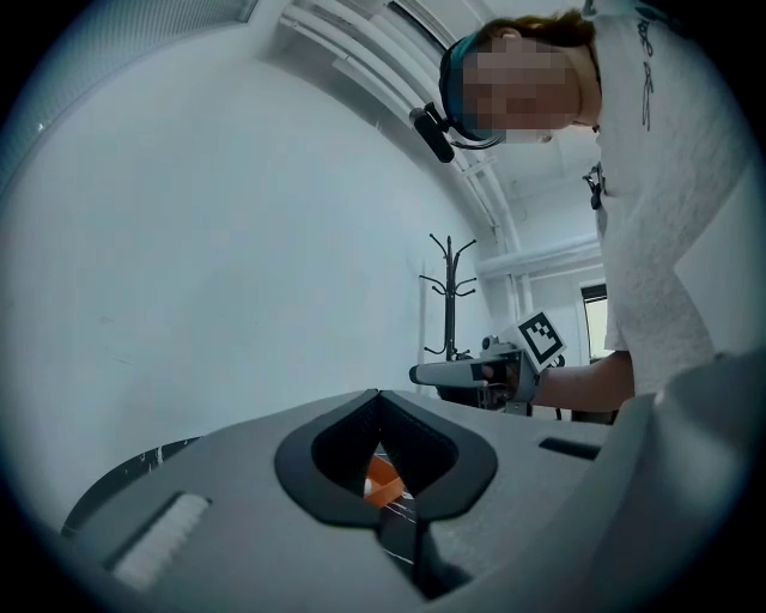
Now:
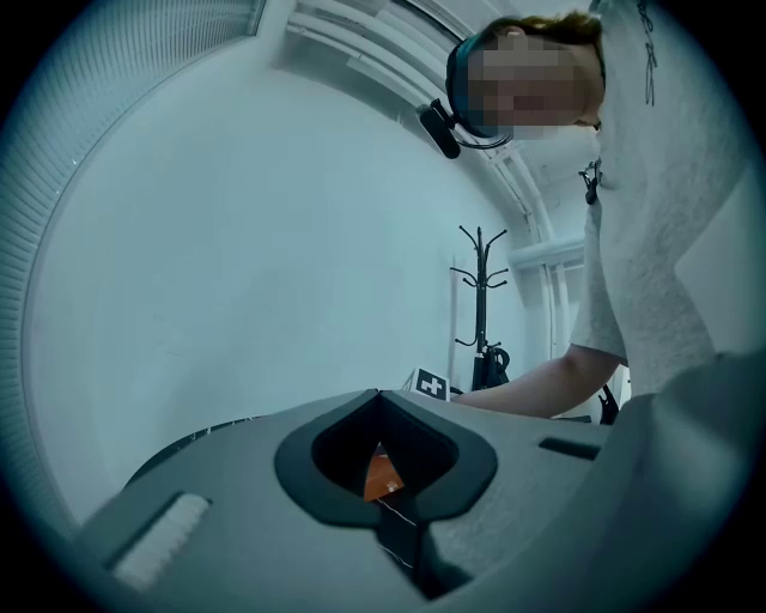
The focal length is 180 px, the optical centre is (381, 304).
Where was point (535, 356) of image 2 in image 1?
hidden
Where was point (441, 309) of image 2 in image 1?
[409, 317]
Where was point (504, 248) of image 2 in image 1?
[472, 258]
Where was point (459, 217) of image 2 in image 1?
[429, 226]
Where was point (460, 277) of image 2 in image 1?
[429, 285]
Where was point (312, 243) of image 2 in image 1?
[275, 243]
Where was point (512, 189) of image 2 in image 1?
[482, 202]
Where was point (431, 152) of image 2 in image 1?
[407, 161]
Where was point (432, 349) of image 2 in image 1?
[401, 357]
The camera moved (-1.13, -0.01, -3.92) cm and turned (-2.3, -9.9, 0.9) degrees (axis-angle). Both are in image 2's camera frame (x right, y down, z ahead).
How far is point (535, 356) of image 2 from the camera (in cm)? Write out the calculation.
In image 1: hidden, so can't triangulate
Estimated depth ≈ 166.4 cm
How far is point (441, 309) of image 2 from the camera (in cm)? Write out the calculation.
In image 1: (409, 317)
Lens distortion: small
Corrected for the turn = (409, 317) rotated by (2.3, 9.9, -0.9) degrees = (442, 309)
Shift in x = 442 - 441 = 1 px, too small to triangulate
Estimated depth ≈ 100.1 cm
